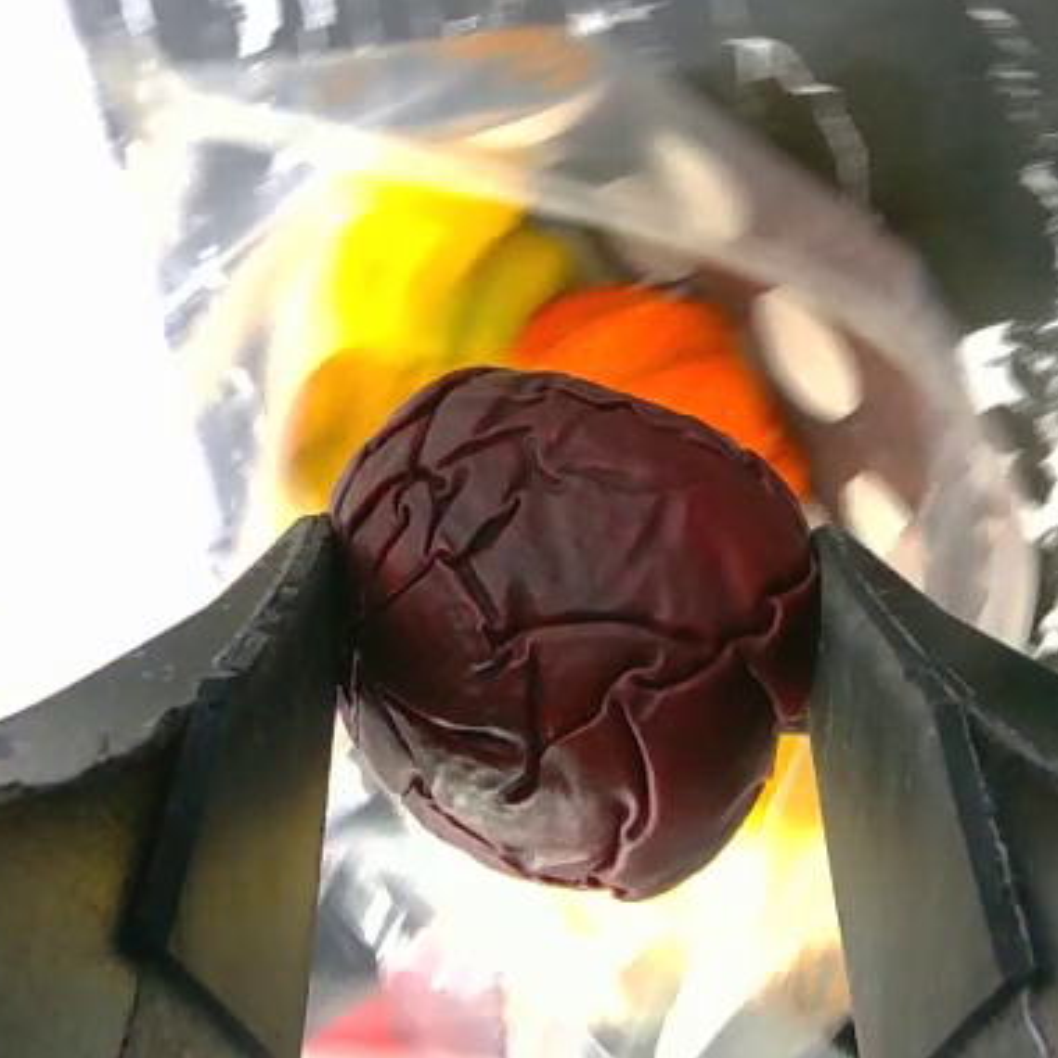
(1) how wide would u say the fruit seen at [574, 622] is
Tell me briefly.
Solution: Approximately 0.058 metres.
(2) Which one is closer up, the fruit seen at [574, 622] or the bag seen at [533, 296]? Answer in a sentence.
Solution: The nearer one is the fruit.
